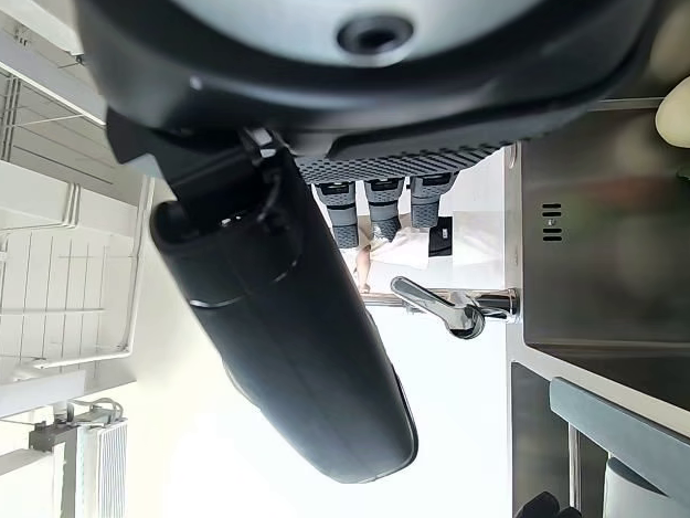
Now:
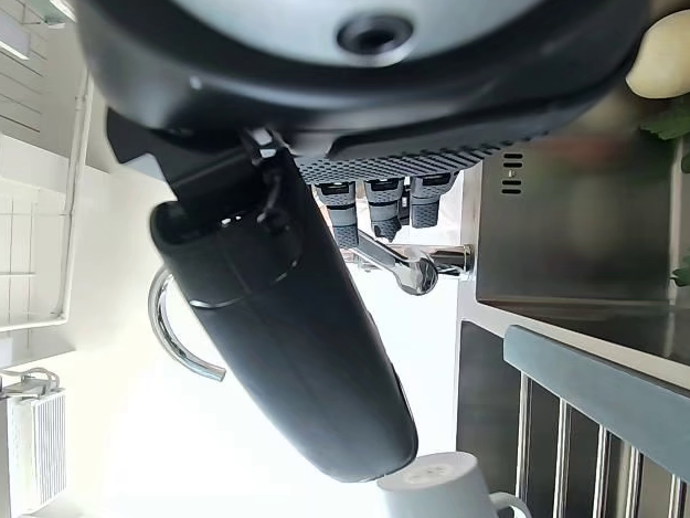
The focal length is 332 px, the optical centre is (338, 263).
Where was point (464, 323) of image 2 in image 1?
[513, 364]
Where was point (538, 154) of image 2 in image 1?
[574, 196]
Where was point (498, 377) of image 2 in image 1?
[549, 423]
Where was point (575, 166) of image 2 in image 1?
[617, 209]
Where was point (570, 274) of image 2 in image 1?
[620, 315]
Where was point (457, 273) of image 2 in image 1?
[504, 316]
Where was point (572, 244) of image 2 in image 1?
[620, 286]
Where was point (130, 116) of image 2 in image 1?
on the gripper
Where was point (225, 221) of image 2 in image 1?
on the gripper
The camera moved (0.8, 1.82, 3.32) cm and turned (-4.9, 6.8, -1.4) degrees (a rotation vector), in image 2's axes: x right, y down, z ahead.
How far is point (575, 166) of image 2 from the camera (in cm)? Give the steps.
Same point in image 1: (617, 209)
Lens distortion: small
Corrected for the turn = (617, 209) rotated by (4.9, -6.8, 1.4) degrees = (561, 191)
Shift in y = 191 - 166 = 25 px
Pixels from centre = 191 - 263 = -72 px
Depth = (focal length * move down - pixels from centre * move ahead) / shift = (332 * 1.82 - (-72) * 3.32) / 25 = (604.24 - (-239.04)) / 25 = 843.28 / 25 = 33.7 cm
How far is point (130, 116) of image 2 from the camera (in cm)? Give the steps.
Same point in image 1: it moves with the camera, so can't triangulate
Estimated depth: about 5.1 cm
